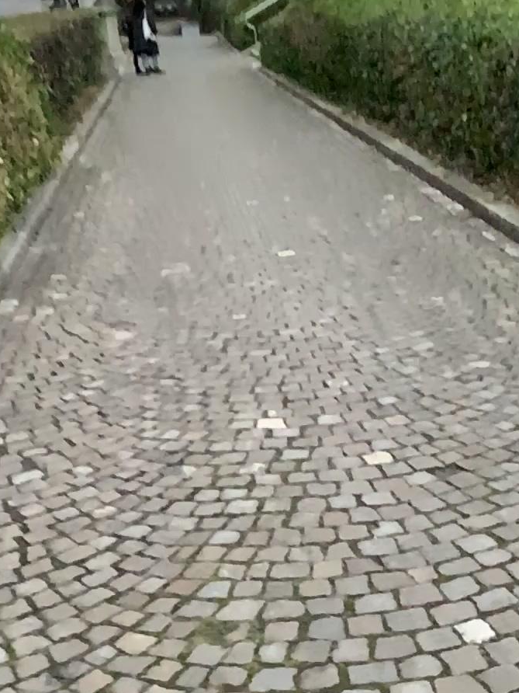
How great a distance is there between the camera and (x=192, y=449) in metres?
4.26

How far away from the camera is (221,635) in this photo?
298cm

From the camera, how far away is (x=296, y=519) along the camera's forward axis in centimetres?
360

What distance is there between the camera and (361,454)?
13.2 feet

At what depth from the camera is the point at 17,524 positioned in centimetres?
377

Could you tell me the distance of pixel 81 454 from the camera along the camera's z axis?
4.31m

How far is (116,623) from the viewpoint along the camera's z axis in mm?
3096

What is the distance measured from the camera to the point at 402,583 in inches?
123

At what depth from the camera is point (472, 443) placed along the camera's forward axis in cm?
404
